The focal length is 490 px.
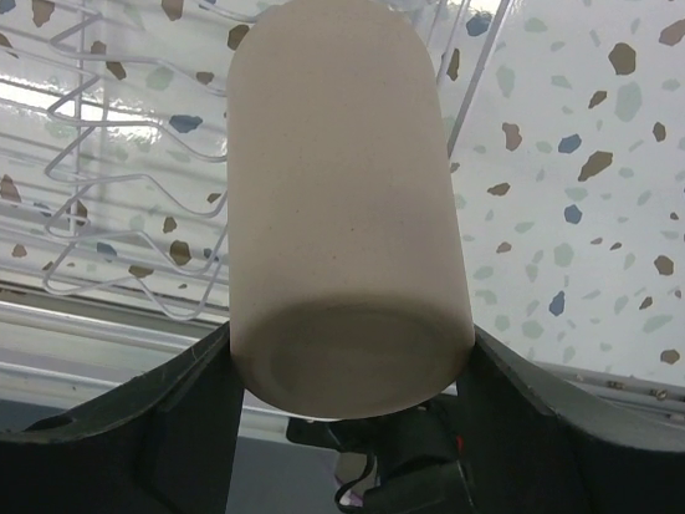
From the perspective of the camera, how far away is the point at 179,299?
0.357 metres

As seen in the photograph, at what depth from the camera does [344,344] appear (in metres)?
0.116

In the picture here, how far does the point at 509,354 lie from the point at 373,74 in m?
0.082

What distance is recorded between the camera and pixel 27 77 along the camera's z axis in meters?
0.292

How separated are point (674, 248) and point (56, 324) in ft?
1.520

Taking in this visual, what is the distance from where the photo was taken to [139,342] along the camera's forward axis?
0.368 meters

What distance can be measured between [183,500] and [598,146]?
33.3 centimetres

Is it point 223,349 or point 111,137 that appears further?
point 111,137

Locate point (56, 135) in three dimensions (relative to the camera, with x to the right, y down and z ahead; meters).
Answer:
(-0.176, -0.075, 0.307)

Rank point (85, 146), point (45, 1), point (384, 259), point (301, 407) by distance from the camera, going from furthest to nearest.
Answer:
point (85, 146) > point (45, 1) > point (301, 407) > point (384, 259)

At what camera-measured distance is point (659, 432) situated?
2.49 inches

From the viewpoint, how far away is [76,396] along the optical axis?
383 mm

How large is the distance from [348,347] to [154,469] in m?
0.052

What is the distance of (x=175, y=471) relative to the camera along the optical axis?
8.7 centimetres

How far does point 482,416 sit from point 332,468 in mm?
349

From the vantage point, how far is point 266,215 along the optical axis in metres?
0.120

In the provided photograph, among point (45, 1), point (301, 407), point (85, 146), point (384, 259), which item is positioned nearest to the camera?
point (384, 259)

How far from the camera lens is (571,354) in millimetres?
397

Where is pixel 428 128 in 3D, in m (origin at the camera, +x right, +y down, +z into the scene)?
(0.024, -0.035, 0.134)

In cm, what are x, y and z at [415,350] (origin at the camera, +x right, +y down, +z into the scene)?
(1.8, 2.3, 11.8)

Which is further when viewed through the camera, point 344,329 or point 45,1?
point 45,1

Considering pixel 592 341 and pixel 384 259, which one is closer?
pixel 384 259

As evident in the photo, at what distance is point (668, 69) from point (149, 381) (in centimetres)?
35.4
